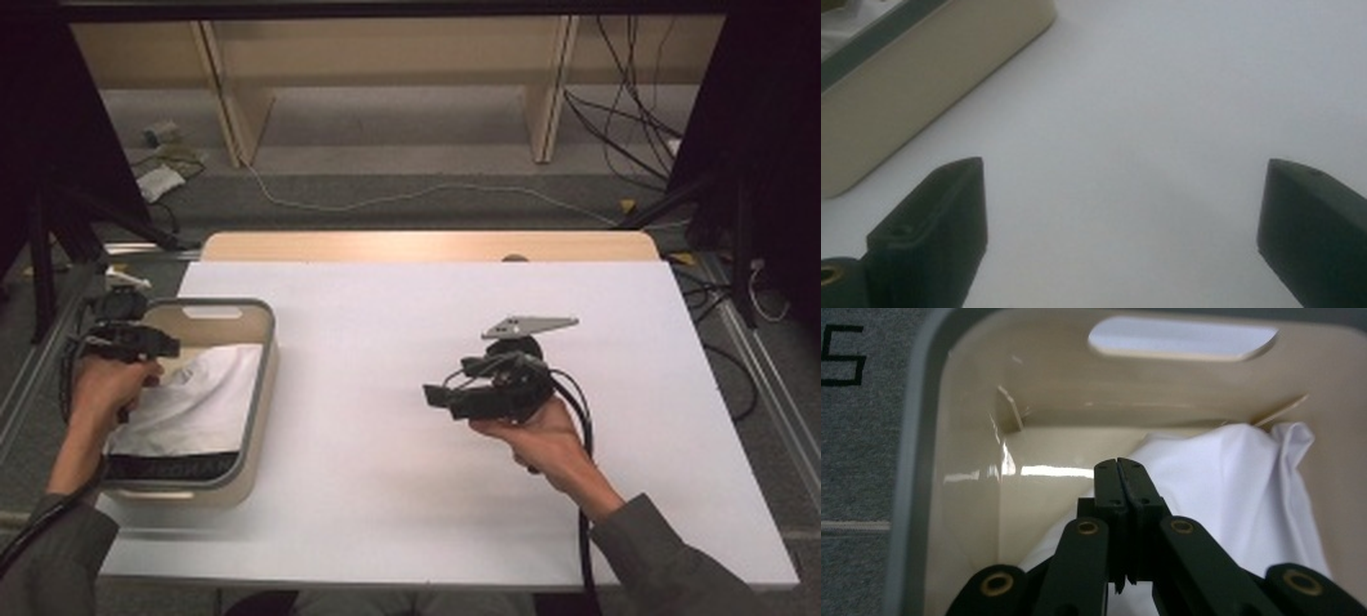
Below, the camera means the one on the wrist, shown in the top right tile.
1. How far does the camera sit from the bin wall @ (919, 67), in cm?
The depth is 28.8 cm.
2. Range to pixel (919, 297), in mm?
Somewhere near 67 mm.
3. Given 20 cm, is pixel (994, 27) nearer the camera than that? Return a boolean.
False
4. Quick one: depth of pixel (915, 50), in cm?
I'd estimate 27.9 cm.
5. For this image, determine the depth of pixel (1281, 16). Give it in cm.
29.0 cm from the camera.
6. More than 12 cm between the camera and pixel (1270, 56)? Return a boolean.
True
